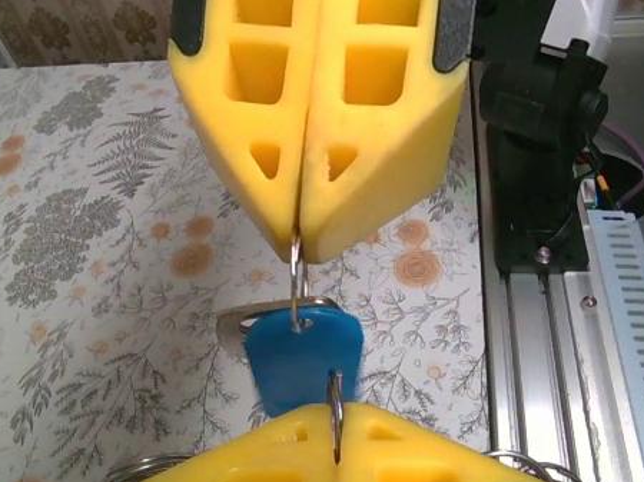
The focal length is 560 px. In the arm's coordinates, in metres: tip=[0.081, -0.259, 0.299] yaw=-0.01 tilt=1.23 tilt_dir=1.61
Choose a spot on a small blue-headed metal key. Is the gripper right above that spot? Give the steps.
Small blue-headed metal key: at (304, 364)
Going straight down, the gripper lands: below the picture
Error right in the picture ≈ -0.006 m
Error up in the picture ≈ 0.013 m
Picture right, in the arm's axes = (cos(yaw), sin(yaw)) = (cos(-0.01), sin(-0.01)) = (1.000, -0.010)
Picture up, in the arm's axes = (-sin(yaw), cos(yaw)) = (0.010, 1.000)
Move = error right × picture right + error up × picture up = -0.006 × (1.000, -0.010) + 0.013 × (0.010, 1.000) = (-0.006, 0.013) m
New position = tip + move = (0.081, -0.259) + (-0.006, 0.013) = (0.075, -0.246) m
Distance to move = √((-0.006)² + 0.013²) = 0.014 m
Lined up (within 0.02 m)? 0.014 < 0.02, so yes
